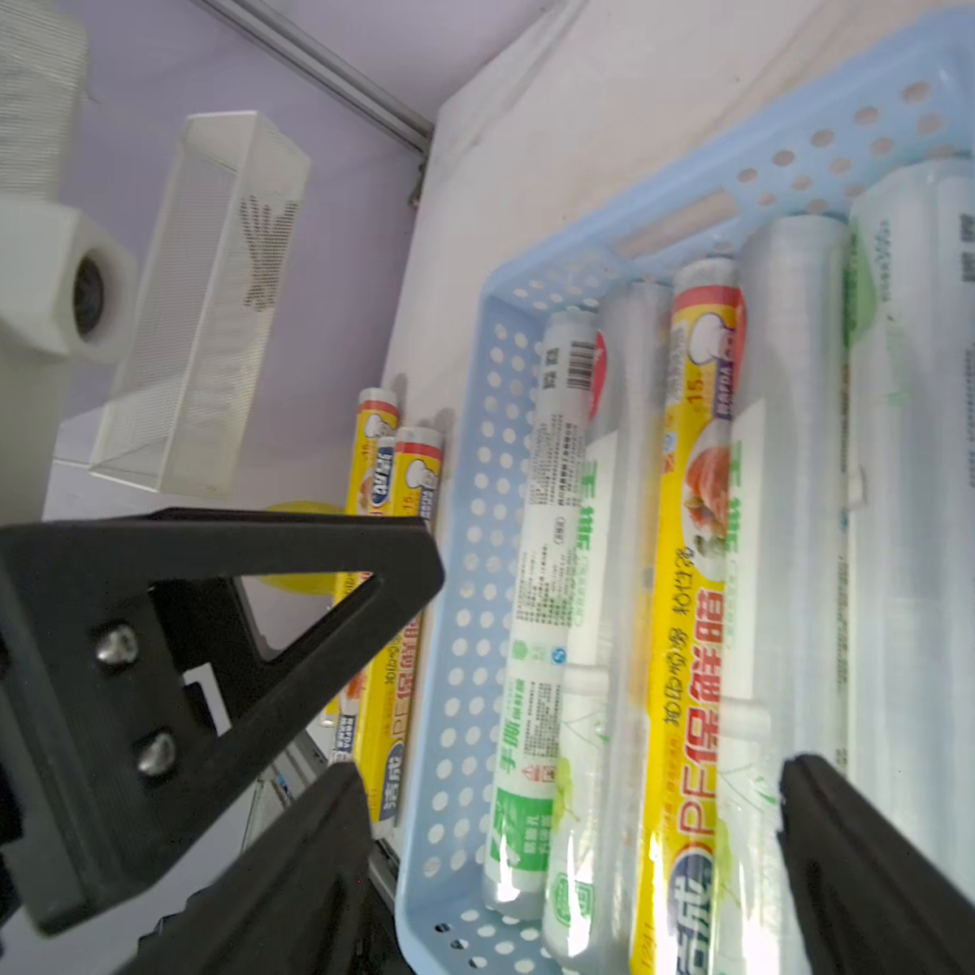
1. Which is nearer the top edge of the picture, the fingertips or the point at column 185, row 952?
the fingertips
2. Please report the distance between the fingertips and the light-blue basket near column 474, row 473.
24.0 cm
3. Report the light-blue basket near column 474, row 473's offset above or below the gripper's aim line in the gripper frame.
5.4 cm down
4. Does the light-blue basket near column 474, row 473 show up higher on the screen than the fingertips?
yes
